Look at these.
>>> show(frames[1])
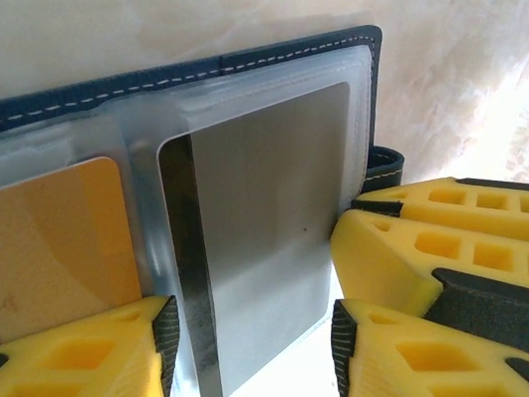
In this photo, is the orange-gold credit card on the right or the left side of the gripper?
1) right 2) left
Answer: 2
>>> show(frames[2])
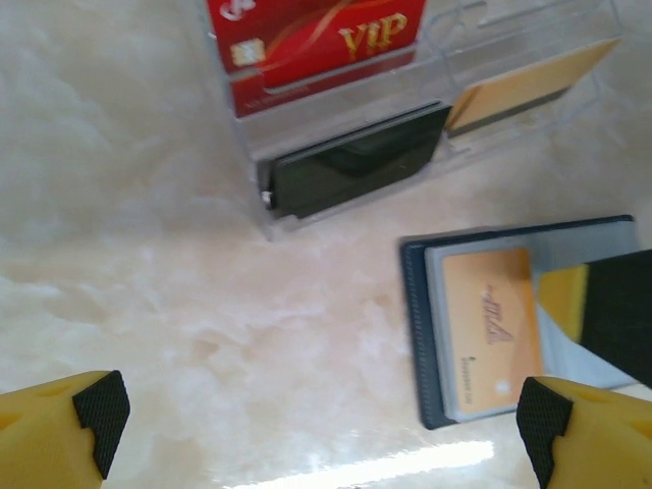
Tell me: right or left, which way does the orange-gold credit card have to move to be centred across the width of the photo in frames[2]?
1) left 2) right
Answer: 1
